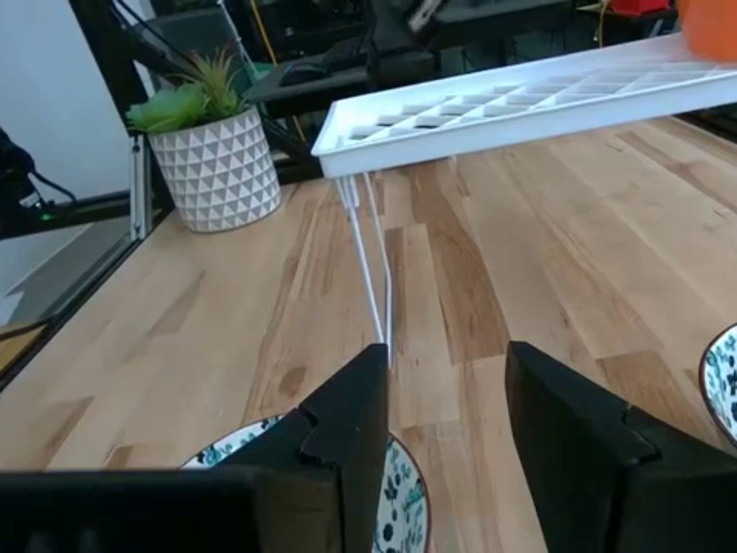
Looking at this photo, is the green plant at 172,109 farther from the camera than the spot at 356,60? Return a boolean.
False

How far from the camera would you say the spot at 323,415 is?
Estimated at 72 millimetres.

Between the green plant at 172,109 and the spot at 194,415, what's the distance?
They're about 391 millimetres apart.

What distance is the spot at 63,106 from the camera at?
2804 millimetres.

